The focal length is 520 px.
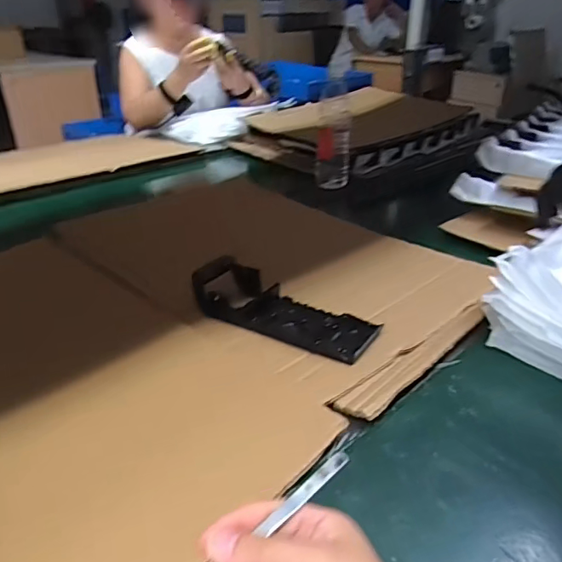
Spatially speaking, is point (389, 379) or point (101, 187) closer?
point (389, 379)

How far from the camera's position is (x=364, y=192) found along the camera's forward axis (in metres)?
1.15

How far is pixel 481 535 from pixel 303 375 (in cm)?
20.2

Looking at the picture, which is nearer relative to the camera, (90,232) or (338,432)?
(338,432)

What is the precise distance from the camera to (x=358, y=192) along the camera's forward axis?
1.14 meters

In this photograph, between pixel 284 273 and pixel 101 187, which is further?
pixel 101 187

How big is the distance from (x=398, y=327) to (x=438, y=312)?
0.180 feet

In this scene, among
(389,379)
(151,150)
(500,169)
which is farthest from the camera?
(151,150)

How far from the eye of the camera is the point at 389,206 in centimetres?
124.8

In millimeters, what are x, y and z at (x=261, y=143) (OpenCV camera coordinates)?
(-50, -359, 1375)

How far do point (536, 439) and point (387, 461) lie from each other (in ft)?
0.46

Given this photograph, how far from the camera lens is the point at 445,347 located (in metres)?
0.55

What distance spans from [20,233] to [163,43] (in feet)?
3.25

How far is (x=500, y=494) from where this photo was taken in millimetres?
402

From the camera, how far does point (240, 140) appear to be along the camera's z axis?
4.712 ft

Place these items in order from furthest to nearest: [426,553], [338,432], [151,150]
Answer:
[151,150] → [338,432] → [426,553]

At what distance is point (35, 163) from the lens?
1367mm

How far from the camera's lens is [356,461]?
0.42m

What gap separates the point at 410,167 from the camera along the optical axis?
1.29 meters

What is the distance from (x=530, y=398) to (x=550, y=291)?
0.387 feet

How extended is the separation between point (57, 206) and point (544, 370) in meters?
0.95

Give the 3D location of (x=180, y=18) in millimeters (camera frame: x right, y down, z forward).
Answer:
(-325, -852, 1732)

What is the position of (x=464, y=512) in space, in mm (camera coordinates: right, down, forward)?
(141, 178, 387)
